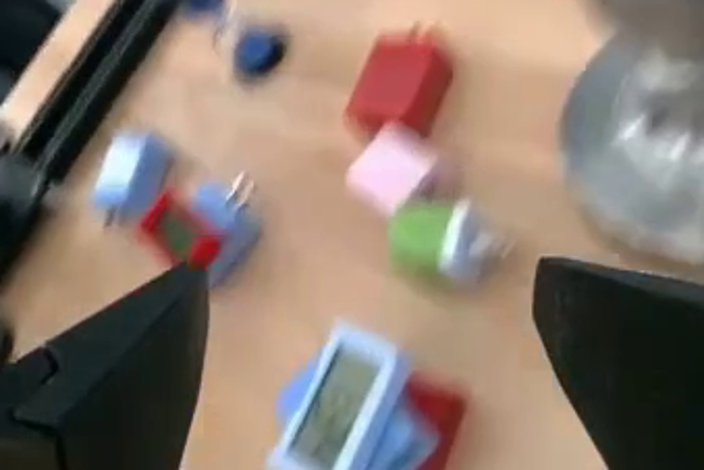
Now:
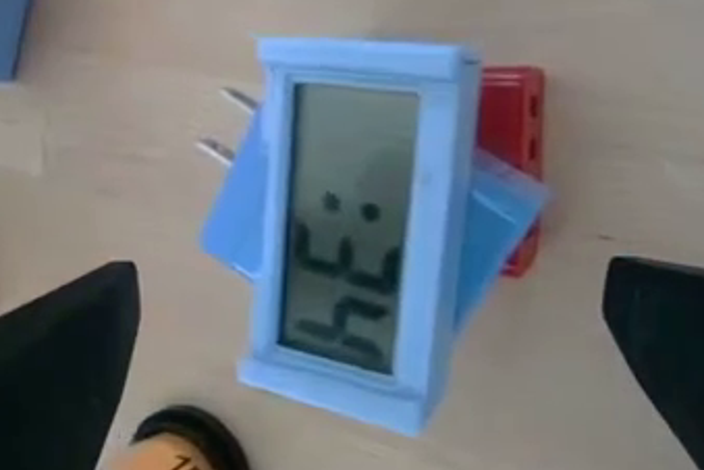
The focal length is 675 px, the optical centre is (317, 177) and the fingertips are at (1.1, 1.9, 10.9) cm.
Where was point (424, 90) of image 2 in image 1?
[384, 363]
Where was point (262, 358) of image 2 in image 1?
[281, 453]
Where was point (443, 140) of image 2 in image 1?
[382, 385]
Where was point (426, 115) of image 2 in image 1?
[381, 372]
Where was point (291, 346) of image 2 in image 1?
[294, 452]
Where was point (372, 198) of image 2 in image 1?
[350, 400]
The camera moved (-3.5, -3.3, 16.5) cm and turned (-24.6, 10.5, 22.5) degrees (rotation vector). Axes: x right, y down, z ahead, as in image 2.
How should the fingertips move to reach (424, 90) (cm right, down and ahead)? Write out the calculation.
In image 1: (384, 363)
Lens distortion: small
With the camera's turn undone = (384, 363) rotated by (24.6, -10.5, -22.5) degrees = (269, 59)
Disparity in x = 269 - 424 = -155 px
Pixels from centre = 269 - 317 = -48 px
Depth = (focal length * move right - pixels from centre * move ahead) / disparity = (675 * (-3.5) - (-48) * 16.5) / (-155) = (-2362.5 - (-792)) / (-155) = -1570.5 / (-155) = 10.1 cm
Right of the camera = (x - centre x) * depth / focal length = (424 - 317) * 10.1 / 675 = 1.6 cm
Down from the camera = (y - centre y) * depth / focal length = (90 - 177) * 10.1 / 675 = -1.3 cm
Offset = (right, down, depth) - fingertips = (1.6, -1.3, 10.1) - (1.1, 1.9, 10.9) = (0.5, -3.2, -0.8) cm
Between the fingers? no
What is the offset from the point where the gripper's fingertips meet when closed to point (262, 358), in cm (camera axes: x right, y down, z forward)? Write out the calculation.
In image 1: (281, 453)
Lens distortion: small
With the camera's turn undone = (281, 453) rotated by (24.6, -10.5, -22.5) degrees = (211, 174)
Disparity in y = 174 - 358 = -184 px
Pixels from centre = 174 - 177 = -3 px
Depth = (focal length * move down - pixels from centre * move ahead) / disparity = (675 * (-3.3) - (-3) * 16.5) / (-184) = (-2227.5 - (-49.5)) / (-184) = -2178 / (-184) = 11.8 cm
Right of the camera = (x - centre x) * depth / focal length = (262 - 317) * 11.8 / 675 = -1.0 cm
Down from the camera = (y - centre y) * depth / focal length = (358 - 177) * 11.8 / 675 = 3.2 cm
Offset = (right, down, depth) - fingertips = (-1.0, 3.2, 11.8) - (1.1, 1.9, 10.9) = (-2.1, 1.3, 0.9) cm
Between the fingers? maybe
